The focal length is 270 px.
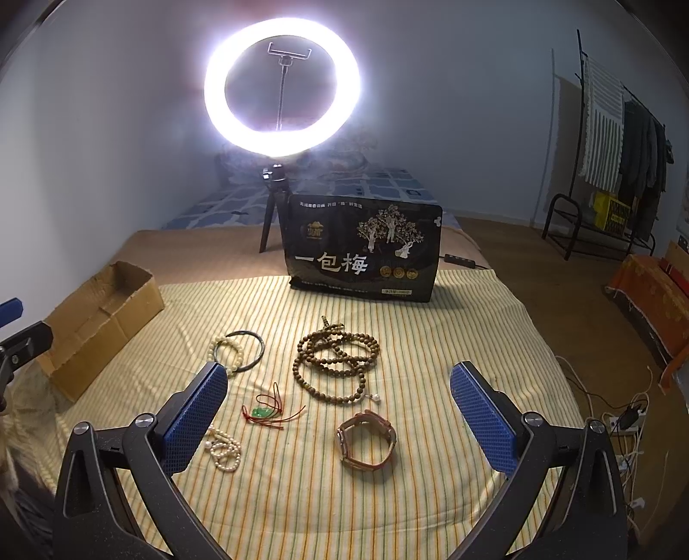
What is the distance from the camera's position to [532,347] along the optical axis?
31.7 cm

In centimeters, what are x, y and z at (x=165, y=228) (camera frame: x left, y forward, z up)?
(59.8, 75.6, 19.9)

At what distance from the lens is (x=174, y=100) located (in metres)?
0.678

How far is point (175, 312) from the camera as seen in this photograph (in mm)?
384

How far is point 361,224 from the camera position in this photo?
0.384m

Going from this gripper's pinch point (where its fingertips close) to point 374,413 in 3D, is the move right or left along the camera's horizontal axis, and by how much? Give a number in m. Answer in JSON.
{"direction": "right", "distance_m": 0.034}

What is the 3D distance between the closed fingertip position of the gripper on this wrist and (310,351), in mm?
195

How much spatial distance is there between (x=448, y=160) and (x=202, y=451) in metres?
1.855

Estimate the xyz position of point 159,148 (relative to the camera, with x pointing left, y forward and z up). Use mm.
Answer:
(636, 682, 484)

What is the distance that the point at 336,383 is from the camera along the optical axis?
0.289 metres

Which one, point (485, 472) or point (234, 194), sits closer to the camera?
point (485, 472)

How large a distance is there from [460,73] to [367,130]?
92.0 centimetres

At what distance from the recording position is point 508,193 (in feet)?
5.218

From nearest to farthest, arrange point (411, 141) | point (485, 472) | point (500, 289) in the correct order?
point (485, 472), point (500, 289), point (411, 141)

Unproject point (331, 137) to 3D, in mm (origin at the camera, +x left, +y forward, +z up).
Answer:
(14, 405, 256)

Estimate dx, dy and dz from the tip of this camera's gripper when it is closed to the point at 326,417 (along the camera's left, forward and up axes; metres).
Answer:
(0.015, 0.124, -0.100)

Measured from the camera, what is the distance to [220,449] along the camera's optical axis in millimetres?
212

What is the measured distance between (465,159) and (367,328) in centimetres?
165.7

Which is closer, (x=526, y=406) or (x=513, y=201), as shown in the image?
(x=526, y=406)

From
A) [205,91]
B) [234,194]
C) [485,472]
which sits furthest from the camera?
[234,194]

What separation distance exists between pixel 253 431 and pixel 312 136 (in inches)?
17.31

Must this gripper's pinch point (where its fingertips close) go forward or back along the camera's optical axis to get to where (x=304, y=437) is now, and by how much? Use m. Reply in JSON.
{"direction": "forward", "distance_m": 0.104}

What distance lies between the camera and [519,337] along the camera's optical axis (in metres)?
0.333

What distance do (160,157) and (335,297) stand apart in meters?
0.840

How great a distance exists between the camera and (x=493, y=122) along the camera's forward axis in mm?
1308

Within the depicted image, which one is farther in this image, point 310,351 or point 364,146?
point 364,146

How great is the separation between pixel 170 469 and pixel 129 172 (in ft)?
2.902
